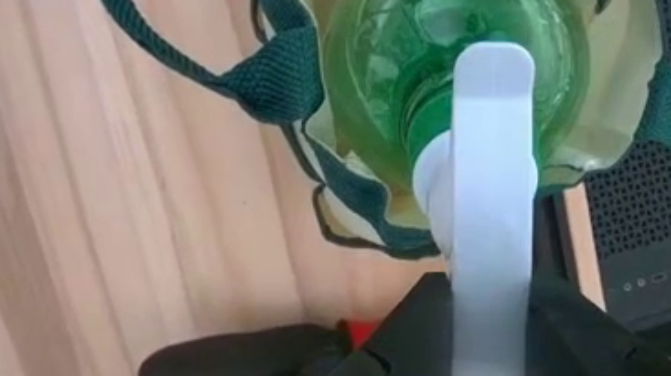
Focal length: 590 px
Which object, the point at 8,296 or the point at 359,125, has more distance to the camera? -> point at 8,296
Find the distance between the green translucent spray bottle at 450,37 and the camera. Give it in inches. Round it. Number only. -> 6
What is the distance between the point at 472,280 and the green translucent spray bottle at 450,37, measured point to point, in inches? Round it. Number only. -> 4
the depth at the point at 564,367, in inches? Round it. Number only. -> 3
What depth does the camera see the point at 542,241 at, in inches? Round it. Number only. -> 13
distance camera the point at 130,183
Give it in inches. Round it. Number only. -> 12
